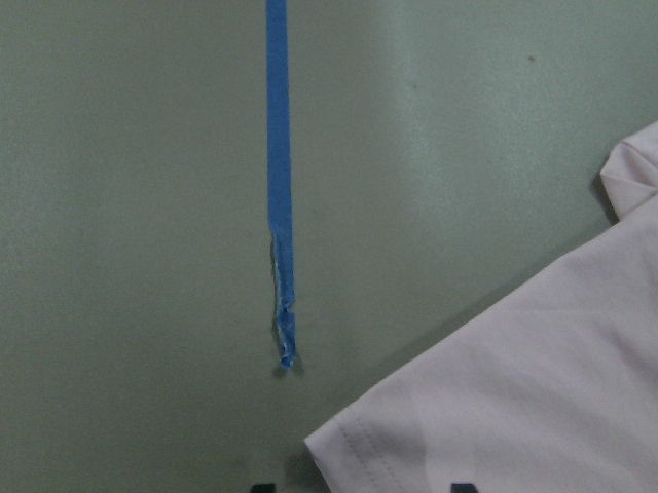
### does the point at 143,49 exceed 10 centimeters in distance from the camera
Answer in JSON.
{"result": true}

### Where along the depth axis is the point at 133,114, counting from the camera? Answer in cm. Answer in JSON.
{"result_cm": 21.2}

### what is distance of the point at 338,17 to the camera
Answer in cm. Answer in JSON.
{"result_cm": 23.2}

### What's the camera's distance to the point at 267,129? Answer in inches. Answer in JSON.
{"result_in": 8.3}

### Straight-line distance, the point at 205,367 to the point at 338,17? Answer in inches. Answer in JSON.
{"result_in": 6.8}

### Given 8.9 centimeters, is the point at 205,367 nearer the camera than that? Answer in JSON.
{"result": false}

